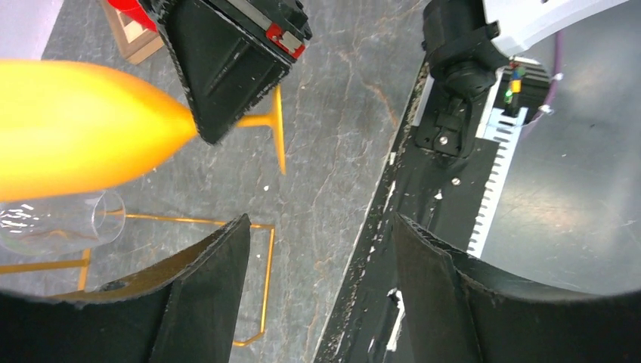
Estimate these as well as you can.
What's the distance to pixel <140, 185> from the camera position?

539 millimeters.

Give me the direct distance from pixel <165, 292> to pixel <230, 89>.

136 millimeters.

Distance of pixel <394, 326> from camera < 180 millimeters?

Nope.

